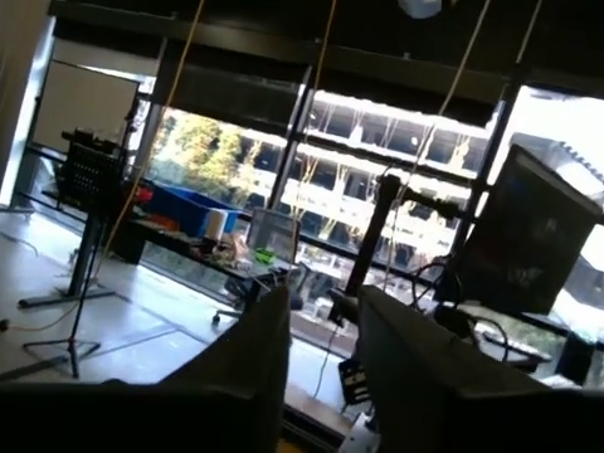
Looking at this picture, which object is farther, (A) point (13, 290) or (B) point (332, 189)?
(B) point (332, 189)

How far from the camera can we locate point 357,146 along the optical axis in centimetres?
339.3

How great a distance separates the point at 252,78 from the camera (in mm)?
3674

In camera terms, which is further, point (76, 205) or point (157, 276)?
point (157, 276)

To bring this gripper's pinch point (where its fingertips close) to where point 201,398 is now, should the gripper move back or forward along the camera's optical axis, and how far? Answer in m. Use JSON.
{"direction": "back", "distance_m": 0.075}

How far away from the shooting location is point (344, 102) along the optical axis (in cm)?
342.2

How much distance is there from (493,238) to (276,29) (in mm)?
3167

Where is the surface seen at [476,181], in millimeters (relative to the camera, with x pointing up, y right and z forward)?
(336, 1311, 3125)

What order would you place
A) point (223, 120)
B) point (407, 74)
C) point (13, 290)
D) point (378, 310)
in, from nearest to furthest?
1. point (378, 310)
2. point (13, 290)
3. point (407, 74)
4. point (223, 120)

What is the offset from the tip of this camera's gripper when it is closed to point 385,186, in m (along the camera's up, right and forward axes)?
(0.136, 0.238, 1.094)

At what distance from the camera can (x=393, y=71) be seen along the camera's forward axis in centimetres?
318.7

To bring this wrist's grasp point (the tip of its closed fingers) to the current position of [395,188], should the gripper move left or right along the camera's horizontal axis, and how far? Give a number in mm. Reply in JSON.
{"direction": "right", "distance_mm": 265}

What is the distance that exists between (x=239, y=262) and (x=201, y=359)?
2.246m

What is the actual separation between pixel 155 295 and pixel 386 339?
3.742 m

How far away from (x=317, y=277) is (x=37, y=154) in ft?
11.173

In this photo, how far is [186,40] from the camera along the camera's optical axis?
3838 millimetres

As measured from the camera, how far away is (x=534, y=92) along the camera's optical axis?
2.896 m

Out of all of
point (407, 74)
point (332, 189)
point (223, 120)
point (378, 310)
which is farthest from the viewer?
point (223, 120)

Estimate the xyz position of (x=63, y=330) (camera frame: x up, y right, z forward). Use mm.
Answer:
(-646, -1484, 2447)

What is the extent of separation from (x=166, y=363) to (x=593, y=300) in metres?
2.915

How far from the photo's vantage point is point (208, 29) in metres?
3.751

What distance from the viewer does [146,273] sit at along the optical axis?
4001 millimetres

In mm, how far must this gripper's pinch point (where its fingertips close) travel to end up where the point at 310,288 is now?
3444

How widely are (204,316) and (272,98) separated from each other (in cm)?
199.6

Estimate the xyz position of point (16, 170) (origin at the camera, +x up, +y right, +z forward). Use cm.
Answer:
(62.8, -319.6, 439.7)

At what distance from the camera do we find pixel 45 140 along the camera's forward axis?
14.417 ft

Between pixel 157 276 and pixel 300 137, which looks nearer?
pixel 300 137
